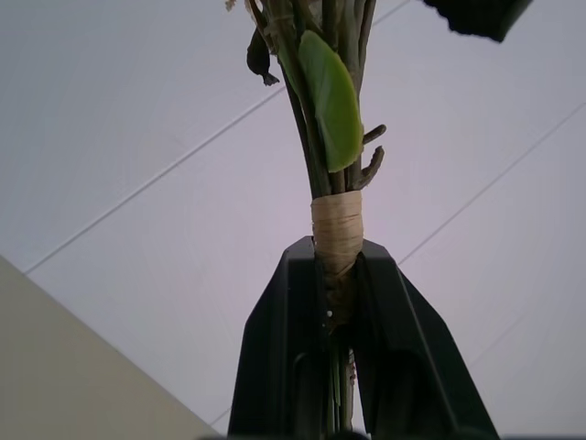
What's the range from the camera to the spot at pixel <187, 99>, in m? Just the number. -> 0.461
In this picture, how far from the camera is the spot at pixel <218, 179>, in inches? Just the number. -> 20.0
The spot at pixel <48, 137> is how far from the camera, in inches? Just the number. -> 16.6
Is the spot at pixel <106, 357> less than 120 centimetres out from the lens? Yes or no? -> yes
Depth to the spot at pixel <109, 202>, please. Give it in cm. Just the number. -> 46.5
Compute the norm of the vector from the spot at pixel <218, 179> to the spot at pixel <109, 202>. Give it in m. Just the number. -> 0.144
